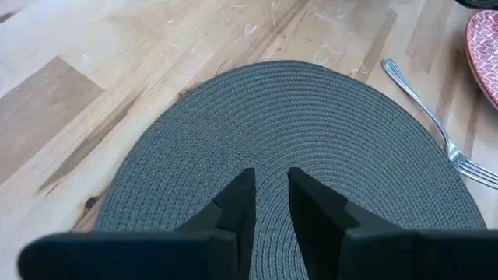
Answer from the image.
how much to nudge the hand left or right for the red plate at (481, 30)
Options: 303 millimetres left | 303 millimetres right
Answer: 303 millimetres right
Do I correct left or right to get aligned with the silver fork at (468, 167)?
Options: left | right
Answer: right
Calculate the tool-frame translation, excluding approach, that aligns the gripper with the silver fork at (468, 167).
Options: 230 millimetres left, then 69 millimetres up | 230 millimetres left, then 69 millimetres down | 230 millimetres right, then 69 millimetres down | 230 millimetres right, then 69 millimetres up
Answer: 230 millimetres right, then 69 millimetres down
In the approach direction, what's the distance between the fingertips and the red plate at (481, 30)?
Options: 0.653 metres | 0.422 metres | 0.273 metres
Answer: 0.273 metres
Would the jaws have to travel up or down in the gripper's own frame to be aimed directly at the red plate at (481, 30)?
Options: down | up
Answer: up
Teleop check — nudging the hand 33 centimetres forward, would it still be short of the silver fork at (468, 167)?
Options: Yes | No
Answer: No
